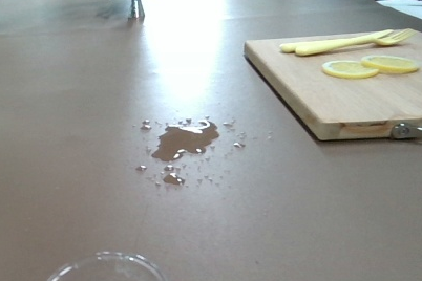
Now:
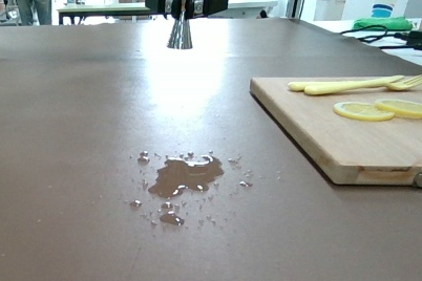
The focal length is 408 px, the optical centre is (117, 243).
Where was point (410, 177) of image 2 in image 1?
[388, 130]
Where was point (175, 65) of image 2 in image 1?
[173, 30]
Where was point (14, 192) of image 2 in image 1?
[31, 164]
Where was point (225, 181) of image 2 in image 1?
[220, 144]
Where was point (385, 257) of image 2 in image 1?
[359, 201]
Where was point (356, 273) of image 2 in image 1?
[333, 216]
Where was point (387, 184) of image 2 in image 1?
[367, 137]
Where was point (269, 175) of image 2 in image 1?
[260, 135]
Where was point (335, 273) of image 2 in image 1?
[315, 217]
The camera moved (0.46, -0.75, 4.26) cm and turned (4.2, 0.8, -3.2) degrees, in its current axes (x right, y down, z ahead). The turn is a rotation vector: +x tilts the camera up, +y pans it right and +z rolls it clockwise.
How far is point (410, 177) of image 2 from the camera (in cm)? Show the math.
Match in image 1: (388, 130)
Lens distortion: too large to triangulate
Depth ≈ 31.6 cm
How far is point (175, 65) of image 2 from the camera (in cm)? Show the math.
Match in image 1: (173, 30)
Lens distortion: small
Corrected for the turn = (173, 30) rotated by (-4.2, -0.8, 3.2) degrees = (176, 70)
Disparity in y = 70 - 65 = 5 px, too small to triangulate
Depth ≈ 78.2 cm
